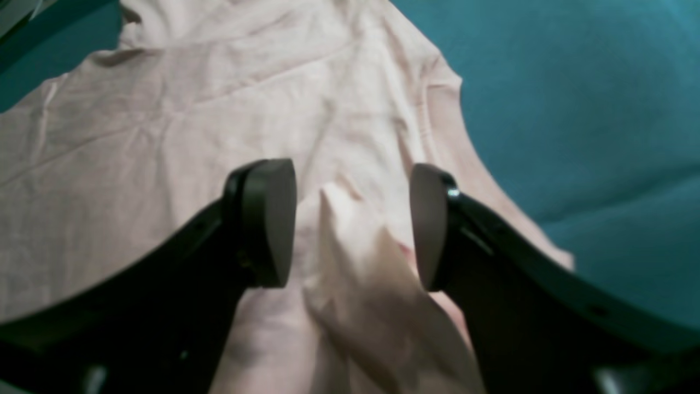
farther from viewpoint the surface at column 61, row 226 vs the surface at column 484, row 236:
The surface at column 61, row 226.
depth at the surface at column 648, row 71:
0.18 meters.
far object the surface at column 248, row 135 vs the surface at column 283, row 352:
The surface at column 248, row 135.
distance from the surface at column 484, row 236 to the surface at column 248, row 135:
0.19 meters.
